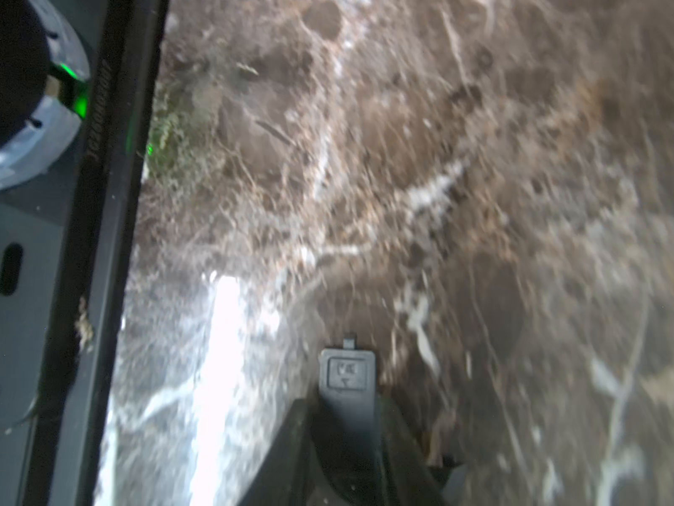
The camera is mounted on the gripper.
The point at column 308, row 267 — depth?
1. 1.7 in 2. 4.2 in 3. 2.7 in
2. 4.2 in
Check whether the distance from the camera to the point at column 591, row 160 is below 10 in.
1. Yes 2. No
1. Yes
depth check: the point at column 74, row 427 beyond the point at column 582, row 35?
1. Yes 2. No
2. No
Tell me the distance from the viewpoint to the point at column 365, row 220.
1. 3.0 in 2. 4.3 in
2. 4.3 in
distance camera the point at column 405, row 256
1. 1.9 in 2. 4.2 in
2. 4.2 in
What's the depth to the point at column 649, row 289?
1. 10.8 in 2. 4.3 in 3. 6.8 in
2. 4.3 in
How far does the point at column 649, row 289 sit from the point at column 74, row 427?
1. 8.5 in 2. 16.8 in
1. 8.5 in
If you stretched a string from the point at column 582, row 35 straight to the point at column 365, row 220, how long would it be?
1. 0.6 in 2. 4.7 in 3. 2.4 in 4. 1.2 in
2. 4.7 in
